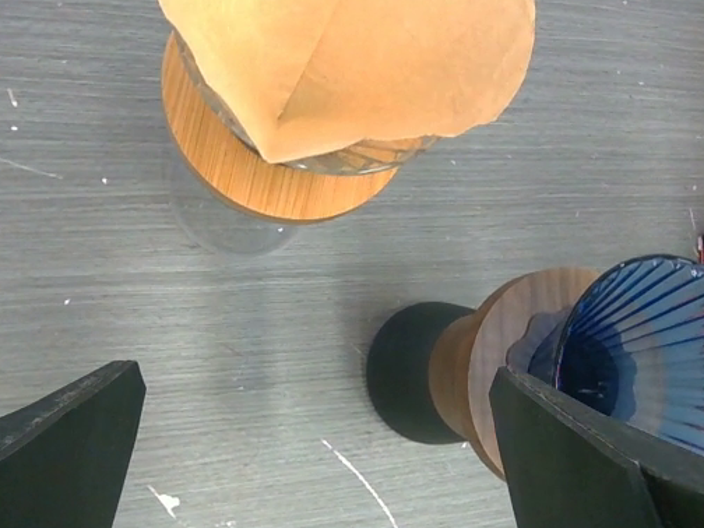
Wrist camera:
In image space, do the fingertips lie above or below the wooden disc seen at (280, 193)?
In the shot, the fingertips are below the wooden disc seen at (280, 193).
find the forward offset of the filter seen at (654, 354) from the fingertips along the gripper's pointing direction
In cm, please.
6.3 centimeters more.
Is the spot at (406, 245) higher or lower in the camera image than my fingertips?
In the camera image, the spot at (406, 245) appears higher than the fingertips.
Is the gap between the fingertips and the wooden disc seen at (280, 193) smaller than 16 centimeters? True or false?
True
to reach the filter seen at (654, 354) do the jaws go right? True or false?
True
